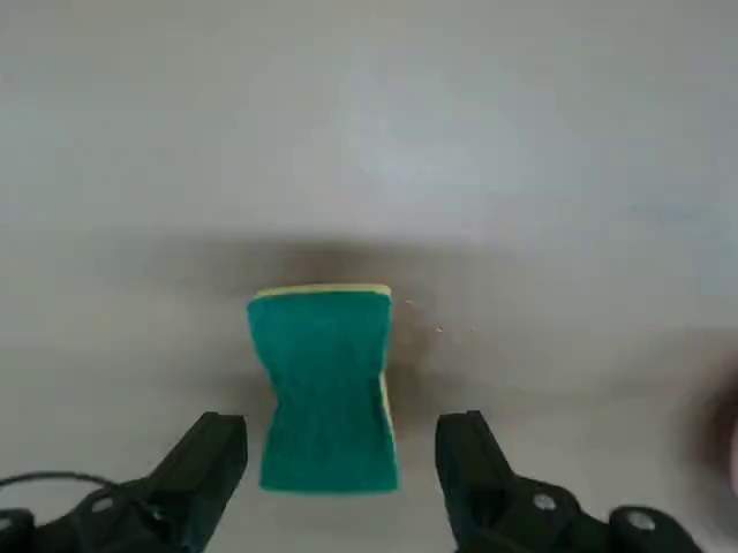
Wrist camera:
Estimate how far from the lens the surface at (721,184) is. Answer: ~22.9cm
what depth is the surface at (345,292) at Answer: ~20.9cm
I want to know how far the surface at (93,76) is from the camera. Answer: ~22.0cm
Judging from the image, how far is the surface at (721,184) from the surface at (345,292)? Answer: ~20.2cm
